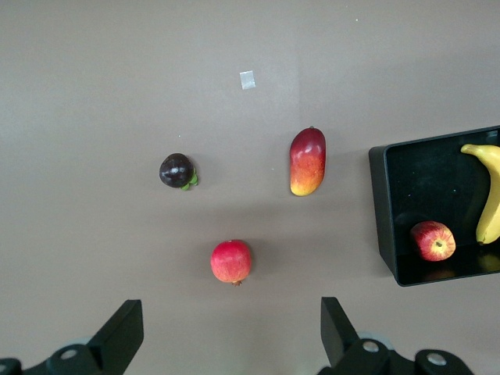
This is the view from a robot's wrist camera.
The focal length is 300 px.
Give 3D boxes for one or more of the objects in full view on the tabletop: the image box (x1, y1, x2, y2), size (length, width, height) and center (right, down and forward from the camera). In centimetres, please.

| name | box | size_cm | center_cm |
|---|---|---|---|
| red pomegranate | [211, 240, 252, 286] | [7.2, 7.2, 6.8] | [-3.3, 13.1, 57.3] |

